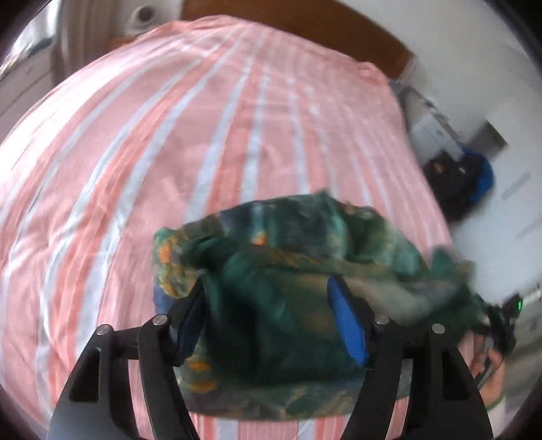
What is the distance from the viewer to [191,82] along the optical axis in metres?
0.47

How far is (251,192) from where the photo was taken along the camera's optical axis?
369 mm

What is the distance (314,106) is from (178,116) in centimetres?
50.7

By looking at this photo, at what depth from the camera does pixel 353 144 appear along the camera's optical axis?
0.63 m

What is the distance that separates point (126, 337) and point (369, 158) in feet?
2.44

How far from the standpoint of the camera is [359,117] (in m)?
0.81

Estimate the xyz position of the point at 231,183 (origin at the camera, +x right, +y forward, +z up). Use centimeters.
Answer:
(-6.6, 36.0, 7.3)

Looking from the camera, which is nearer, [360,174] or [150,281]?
[150,281]

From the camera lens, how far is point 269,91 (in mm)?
612

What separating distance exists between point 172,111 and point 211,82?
0.743ft

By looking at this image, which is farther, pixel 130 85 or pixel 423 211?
pixel 423 211

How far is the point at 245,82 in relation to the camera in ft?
1.92

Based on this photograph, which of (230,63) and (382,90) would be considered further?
(382,90)

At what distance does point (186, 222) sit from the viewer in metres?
0.29

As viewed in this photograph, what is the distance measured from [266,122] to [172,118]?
0.24 metres

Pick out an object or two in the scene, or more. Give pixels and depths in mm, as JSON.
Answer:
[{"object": "striped bedspread", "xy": [169, 152], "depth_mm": 335}]

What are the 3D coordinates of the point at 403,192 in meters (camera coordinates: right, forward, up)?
(0.476, 0.616, 0.111)

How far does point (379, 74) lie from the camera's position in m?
1.09
